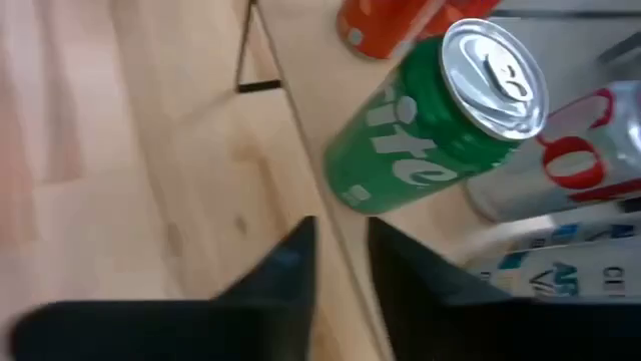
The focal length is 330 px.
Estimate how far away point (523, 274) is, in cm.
19.1
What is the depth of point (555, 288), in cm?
17.1
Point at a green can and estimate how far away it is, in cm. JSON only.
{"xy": [455, 109], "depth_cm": 11.9}
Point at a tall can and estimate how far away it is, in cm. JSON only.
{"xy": [379, 24], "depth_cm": 23.6}
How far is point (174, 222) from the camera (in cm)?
32.2
